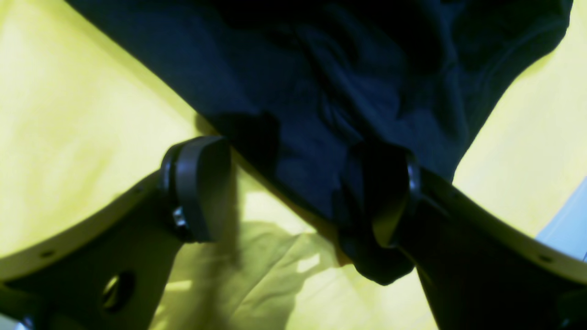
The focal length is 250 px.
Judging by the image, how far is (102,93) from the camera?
0.11m

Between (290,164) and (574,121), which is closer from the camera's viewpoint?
(290,164)

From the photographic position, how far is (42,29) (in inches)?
3.74

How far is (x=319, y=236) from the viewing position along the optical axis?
0.16 metres

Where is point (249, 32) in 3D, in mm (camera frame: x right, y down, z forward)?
(-19, -57, 108)

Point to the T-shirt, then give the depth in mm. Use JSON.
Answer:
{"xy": [321, 114], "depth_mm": 126}

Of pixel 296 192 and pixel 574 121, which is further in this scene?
pixel 574 121

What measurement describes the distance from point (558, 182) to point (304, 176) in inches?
11.12

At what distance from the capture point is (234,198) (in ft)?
0.44

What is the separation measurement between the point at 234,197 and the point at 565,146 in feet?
0.98

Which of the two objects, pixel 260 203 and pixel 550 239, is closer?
pixel 260 203

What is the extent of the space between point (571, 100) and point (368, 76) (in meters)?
0.22

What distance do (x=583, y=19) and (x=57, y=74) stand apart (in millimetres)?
334

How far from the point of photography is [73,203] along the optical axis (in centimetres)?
11.6

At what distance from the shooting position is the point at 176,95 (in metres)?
0.11

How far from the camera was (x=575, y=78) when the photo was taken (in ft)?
0.66

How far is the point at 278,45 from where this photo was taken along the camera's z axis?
0.11 m

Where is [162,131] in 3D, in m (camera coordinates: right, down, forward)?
(-0.063, -0.016, 0.119)
